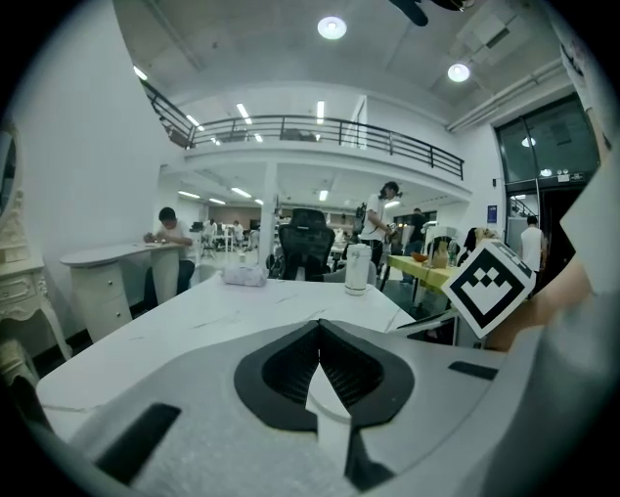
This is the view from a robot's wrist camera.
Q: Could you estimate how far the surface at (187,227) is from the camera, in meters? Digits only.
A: 1.363
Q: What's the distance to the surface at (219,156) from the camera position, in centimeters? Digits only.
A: 277.9
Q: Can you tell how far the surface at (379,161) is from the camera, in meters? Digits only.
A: 2.762
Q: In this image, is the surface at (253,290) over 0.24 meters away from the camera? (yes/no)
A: yes
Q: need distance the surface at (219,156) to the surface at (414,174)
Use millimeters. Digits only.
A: 4534
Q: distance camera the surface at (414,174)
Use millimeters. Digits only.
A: 2840
